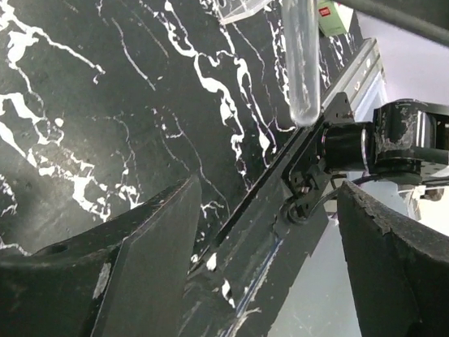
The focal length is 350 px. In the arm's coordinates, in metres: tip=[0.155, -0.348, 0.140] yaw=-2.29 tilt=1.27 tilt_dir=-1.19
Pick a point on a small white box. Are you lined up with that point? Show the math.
Small white box: pixel (336, 14)
Going straight down, the gripper lands at: (102, 189)
Offset right in the image ≈ 0.272 m
Offset up in the image ≈ 0.226 m
Image right, in the arm's axes = (cos(yaw), sin(yaw)) = (cos(-2.29), sin(-2.29)) = (-0.659, -0.752)
Image up, in the arm's axes = (-sin(yaw), cos(yaw)) = (0.752, -0.659)
Move = offset right × image right + offset up × image up = 0.272 × (-0.659, -0.752) + 0.226 × (0.752, -0.659) = (-0.009, -0.353) m
New position = tip + move = (0.155, -0.348) + (-0.009, -0.353) = (0.146, -0.701) m
Distance to move = √((-0.009)² + (-0.353)²) = 0.353 m
Lined up (within 0.02 m)? 0.353 ≥ 0.02, so no
